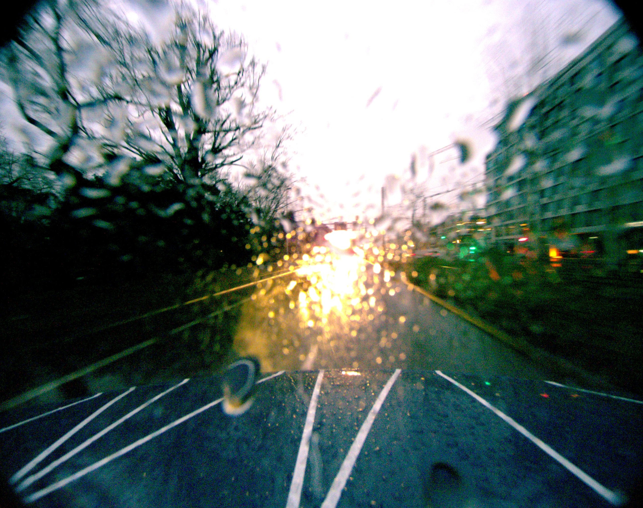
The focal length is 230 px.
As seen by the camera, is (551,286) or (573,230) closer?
(551,286)

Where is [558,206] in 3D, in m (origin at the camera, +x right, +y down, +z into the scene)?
(41.56, -8.80, 39.87)

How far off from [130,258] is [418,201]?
600 inches

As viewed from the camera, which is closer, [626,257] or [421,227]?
[421,227]

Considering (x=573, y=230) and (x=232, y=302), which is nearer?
(x=232, y=302)

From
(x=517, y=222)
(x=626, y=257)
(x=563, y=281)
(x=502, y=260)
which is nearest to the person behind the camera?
(x=563, y=281)

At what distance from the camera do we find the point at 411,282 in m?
10.5

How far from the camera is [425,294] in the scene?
785 centimetres

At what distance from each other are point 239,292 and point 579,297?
1393cm

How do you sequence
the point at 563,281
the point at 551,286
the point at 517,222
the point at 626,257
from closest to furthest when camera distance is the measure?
the point at 551,286, the point at 563,281, the point at 626,257, the point at 517,222

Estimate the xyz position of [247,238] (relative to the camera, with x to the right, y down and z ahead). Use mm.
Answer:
(-7129, -1666, 21427)

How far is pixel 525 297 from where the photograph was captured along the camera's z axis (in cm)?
688

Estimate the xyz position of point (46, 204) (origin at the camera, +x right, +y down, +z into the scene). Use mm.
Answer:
(-7197, -1353, 5871)

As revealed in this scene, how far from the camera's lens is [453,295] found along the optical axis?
745 centimetres

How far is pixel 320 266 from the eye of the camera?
1307cm

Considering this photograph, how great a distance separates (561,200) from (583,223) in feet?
20.8

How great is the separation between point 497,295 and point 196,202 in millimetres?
13995

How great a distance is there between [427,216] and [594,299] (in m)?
9.45

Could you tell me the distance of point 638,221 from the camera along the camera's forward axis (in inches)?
1120

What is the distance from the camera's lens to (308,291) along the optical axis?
11658 mm

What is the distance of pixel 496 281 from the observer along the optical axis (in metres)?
10.2

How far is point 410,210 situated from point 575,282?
823cm

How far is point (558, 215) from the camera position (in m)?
39.8
